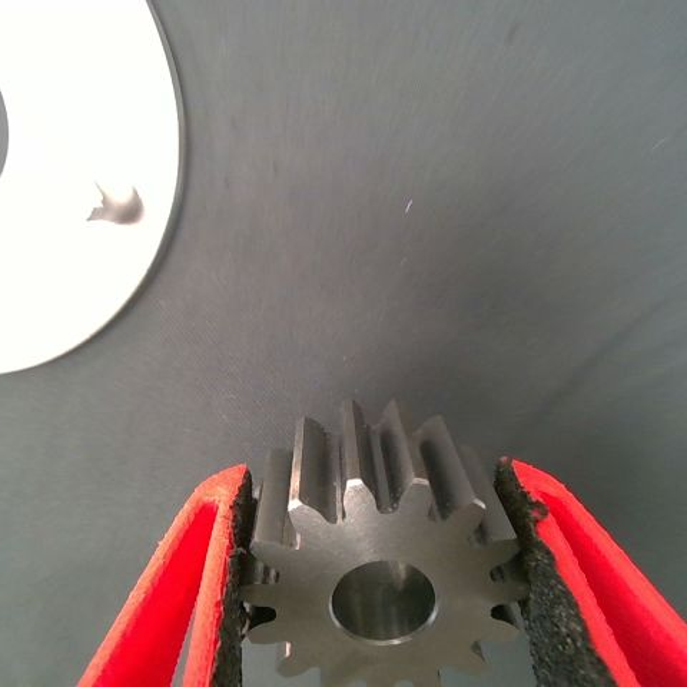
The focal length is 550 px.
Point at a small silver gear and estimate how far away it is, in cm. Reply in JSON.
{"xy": [385, 544], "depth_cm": 7.5}
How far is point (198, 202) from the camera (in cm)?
14.9
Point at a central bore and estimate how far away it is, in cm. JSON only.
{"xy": [382, 600], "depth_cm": 8.5}
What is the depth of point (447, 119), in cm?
14.2
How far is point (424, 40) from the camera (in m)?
0.138
